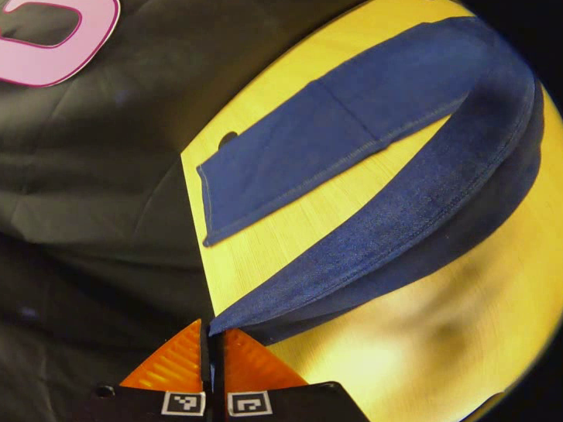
nearer of the spot at (228, 375) and the spot at (132, 313) ... The spot at (228, 375).
extra camera distance the spot at (217, 193) compared to the spot at (153, 377) ... 41 centimeters.
the spot at (283, 43) distance to camera ... 50 centimeters.
the spot at (292, 351) range from camera ... 27 centimeters.
the spot at (292, 351) ↔ the spot at (217, 193) distance ... 35 centimeters.
